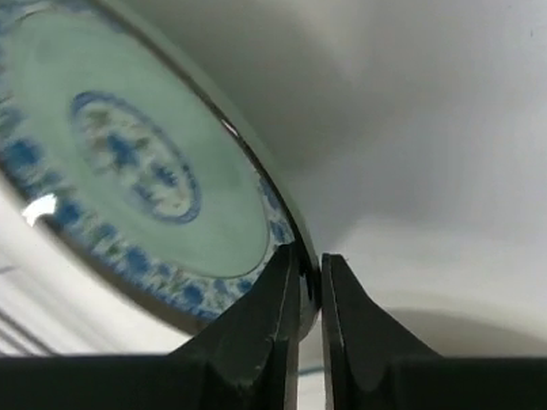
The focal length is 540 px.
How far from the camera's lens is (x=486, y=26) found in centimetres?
11.4

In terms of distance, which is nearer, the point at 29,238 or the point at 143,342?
the point at 29,238

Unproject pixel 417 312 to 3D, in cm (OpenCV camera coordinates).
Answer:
(5.4, 4.0, 19.6)

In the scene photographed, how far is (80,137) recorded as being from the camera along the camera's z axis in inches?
7.37

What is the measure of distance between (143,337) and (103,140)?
14.4 centimetres

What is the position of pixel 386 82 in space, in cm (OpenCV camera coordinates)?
(2.9, -3.1, 13.3)

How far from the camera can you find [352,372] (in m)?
0.07

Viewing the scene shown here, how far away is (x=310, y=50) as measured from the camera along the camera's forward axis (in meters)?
0.14

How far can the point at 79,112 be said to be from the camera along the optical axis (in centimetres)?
17.7

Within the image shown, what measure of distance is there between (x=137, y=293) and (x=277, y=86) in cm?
12.0

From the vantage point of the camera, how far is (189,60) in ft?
0.49

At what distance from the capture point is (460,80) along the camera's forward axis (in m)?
0.12

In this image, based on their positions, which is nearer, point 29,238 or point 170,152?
point 170,152

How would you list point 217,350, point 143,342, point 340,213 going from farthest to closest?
point 143,342
point 340,213
point 217,350

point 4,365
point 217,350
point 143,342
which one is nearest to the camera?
point 4,365

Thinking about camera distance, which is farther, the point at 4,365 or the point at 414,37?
the point at 414,37

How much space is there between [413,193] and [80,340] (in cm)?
24.5

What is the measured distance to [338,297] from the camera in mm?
107

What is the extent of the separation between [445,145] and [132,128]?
0.10 m

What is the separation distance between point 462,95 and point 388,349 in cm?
7.5

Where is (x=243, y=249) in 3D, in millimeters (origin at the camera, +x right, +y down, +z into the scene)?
(-10, 16, 195)

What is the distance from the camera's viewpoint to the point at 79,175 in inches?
8.00

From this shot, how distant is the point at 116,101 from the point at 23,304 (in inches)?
7.84
